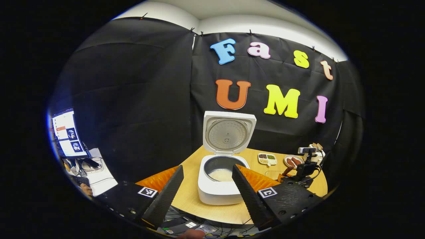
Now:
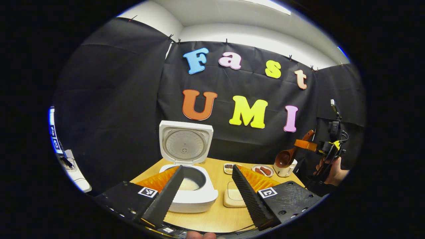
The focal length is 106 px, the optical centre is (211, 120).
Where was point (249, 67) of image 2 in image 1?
[278, 57]
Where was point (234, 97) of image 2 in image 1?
[268, 86]
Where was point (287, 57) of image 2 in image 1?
[310, 47]
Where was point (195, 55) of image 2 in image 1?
[222, 46]
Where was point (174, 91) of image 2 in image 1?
[206, 82]
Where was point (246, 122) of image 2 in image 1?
[280, 111]
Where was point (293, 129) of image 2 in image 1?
[323, 120]
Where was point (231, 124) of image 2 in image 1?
[265, 113]
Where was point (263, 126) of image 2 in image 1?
[296, 115]
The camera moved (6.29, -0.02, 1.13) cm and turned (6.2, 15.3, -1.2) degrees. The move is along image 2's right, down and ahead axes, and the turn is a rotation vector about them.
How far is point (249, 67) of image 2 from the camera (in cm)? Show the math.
In image 1: (278, 57)
Lens distortion: too large to triangulate
Depth ≈ 83.1 cm
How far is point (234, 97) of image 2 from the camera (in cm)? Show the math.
In image 1: (268, 86)
Lens distortion: too large to triangulate
Depth ≈ 87.4 cm
